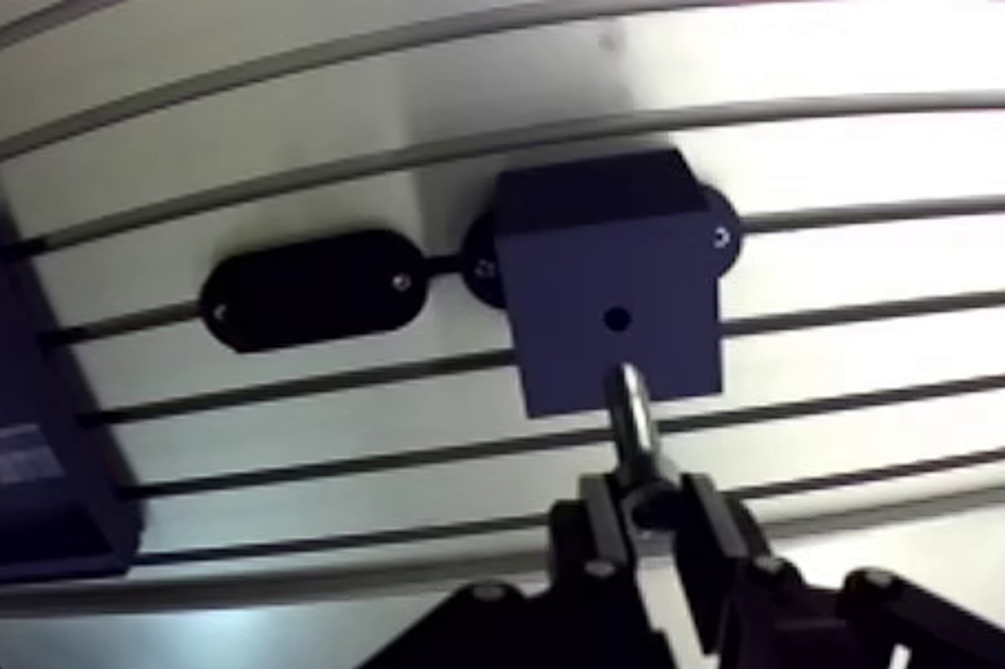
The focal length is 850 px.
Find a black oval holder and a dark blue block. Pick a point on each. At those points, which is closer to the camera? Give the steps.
Black oval holder: at (308, 295), depth ≈ 35.4 cm
Dark blue block: at (607, 253), depth ≈ 27.9 cm
Depths: 27.9 < 35.4
Answer: dark blue block
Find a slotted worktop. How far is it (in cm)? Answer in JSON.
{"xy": [933, 136], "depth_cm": 31.4}
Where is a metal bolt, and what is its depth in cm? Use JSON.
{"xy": [631, 422], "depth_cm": 18.7}
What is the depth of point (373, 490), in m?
0.43
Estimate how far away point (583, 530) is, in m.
0.16
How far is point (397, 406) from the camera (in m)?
0.40
